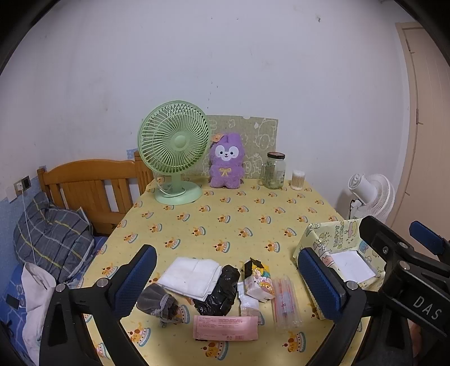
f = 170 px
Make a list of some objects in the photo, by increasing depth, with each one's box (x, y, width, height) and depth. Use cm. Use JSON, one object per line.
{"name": "pink rectangular package", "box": [193, 315, 65, 26], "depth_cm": 19.4}
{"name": "gray drawstring pouch", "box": [137, 283, 45, 44], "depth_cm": 20.6}
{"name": "clear plastic packet", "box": [271, 275, 31, 57], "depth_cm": 20.6}
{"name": "black plastic bag", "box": [193, 265, 47, 51], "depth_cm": 22.5}
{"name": "small colorful box", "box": [244, 258, 30, 44], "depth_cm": 23.7}
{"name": "white folded cloth", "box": [158, 257, 64, 44], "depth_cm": 23.9}
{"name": "green desk fan", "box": [138, 101, 73, 104], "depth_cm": 41.7}
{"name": "purple plush toy", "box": [210, 133, 35, 56], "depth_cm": 64.5}
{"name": "glass jar", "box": [260, 152, 26, 37], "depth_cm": 66.1}
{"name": "cotton swab container", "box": [290, 170, 15, 20], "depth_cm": 67.2}

